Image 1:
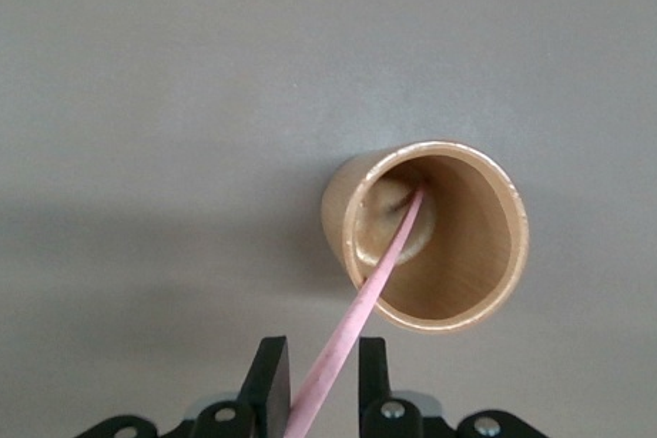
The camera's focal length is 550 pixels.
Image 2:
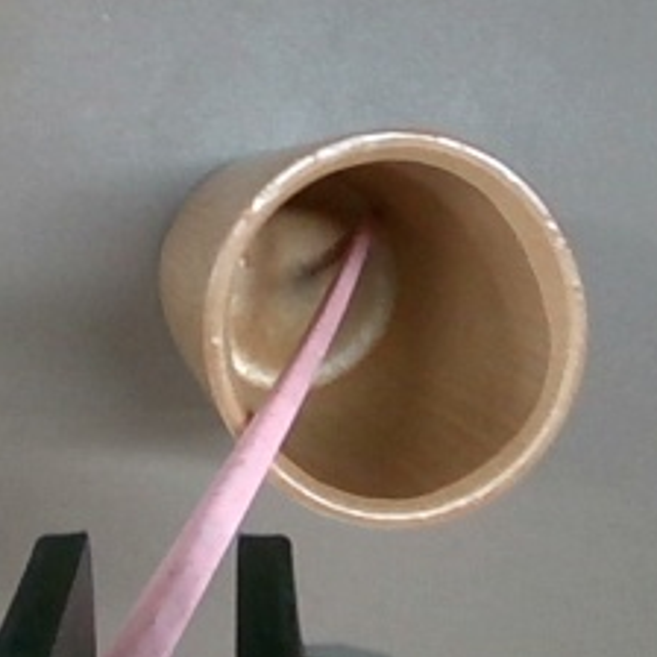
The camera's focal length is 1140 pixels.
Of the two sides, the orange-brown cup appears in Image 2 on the right.
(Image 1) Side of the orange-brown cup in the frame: right.
